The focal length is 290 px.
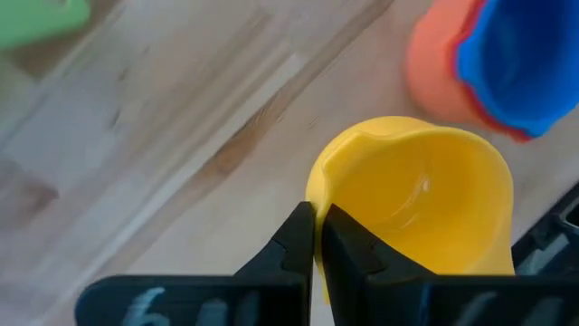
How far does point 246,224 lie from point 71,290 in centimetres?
11.1

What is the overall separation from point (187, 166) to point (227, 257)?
6.6cm

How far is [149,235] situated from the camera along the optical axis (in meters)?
0.177

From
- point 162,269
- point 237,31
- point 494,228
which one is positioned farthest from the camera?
point 162,269

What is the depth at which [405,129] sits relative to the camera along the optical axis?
0.109m

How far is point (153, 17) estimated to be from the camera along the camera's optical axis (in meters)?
0.152

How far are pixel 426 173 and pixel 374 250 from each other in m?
0.076

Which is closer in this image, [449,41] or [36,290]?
[449,41]

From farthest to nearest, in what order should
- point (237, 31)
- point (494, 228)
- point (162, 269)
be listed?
point (162, 269)
point (237, 31)
point (494, 228)

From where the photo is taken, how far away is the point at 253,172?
0.599ft

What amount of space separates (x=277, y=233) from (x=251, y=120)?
108 mm

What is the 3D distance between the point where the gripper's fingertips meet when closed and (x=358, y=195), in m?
0.027

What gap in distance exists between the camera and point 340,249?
0.074m

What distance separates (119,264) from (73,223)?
36mm

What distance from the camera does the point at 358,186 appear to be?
4.97 inches

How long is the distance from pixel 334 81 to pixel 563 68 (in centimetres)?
12.4

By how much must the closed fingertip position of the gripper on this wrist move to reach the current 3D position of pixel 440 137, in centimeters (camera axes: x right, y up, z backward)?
(4.8, 3.0, -0.5)

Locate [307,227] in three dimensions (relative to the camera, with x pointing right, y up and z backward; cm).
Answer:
(0.4, -1.7, -8.2)

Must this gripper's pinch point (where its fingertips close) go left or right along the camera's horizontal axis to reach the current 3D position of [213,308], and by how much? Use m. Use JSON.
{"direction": "left", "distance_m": 0.020}

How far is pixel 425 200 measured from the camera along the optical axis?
0.132 meters

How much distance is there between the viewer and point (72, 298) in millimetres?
175

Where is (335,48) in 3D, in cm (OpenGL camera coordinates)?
(2.6, 7.1, -17.6)

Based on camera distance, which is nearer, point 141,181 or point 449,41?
point 449,41

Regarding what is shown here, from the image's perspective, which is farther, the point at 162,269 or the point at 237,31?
the point at 162,269

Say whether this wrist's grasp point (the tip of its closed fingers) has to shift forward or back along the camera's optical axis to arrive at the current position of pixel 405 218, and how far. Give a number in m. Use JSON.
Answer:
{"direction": "forward", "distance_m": 0.025}

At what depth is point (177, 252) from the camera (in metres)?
0.183

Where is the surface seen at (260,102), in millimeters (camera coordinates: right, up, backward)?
(-19, 37, -174)
